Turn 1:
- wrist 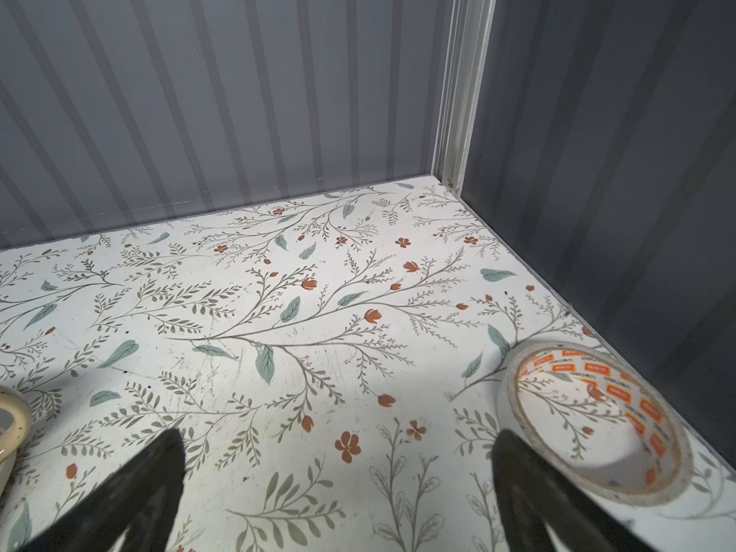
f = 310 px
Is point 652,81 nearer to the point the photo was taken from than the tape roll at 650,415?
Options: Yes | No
No
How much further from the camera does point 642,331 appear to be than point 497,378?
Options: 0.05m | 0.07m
0.05m
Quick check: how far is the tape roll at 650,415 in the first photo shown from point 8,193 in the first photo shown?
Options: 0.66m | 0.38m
0.66m
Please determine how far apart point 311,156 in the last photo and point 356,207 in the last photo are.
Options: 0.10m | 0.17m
0.10m
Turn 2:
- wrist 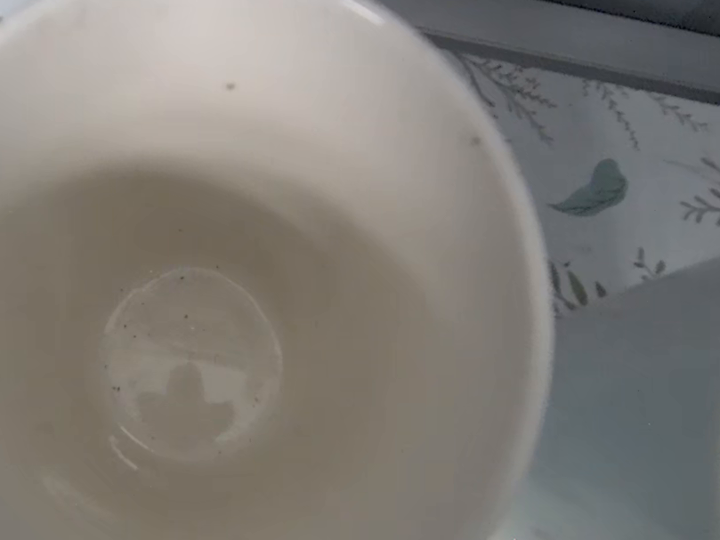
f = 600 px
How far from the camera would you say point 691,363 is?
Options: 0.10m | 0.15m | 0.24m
0.10m
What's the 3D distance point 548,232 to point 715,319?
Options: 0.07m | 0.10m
0.10m
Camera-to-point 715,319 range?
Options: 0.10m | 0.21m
0.10m
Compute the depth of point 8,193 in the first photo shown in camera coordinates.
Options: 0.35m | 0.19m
0.35m
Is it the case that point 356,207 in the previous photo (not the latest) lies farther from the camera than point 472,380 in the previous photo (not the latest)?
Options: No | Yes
Yes
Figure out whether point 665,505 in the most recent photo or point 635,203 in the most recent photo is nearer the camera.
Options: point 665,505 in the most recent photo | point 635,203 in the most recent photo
point 665,505 in the most recent photo
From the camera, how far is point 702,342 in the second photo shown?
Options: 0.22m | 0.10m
0.10m
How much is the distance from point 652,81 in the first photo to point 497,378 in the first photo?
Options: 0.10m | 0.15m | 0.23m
0.23m
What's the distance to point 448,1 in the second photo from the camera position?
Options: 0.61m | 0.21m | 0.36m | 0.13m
0.21m
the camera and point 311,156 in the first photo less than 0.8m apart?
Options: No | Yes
Yes
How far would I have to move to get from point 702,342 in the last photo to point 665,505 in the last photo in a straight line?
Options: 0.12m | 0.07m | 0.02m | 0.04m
0.02m
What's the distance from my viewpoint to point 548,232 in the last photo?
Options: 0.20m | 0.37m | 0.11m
0.20m
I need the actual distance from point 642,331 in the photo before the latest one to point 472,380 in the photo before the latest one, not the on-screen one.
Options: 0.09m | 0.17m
0.17m
